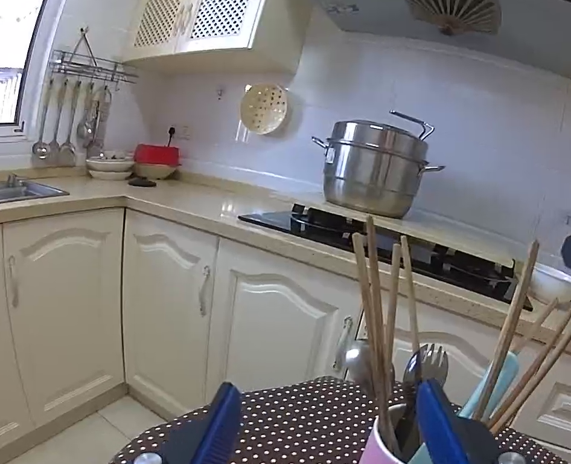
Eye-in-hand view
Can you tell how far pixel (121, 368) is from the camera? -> Approx. 1.26 m
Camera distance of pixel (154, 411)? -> Approx. 1.21 m
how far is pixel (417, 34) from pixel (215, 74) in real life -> Approx. 0.92 m
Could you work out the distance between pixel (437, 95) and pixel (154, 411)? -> Approx. 1.54 m
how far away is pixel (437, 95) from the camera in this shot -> Approx. 1.18 m
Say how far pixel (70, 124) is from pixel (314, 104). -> Approx. 1.05 m
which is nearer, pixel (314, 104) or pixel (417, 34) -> Pixel (417, 34)
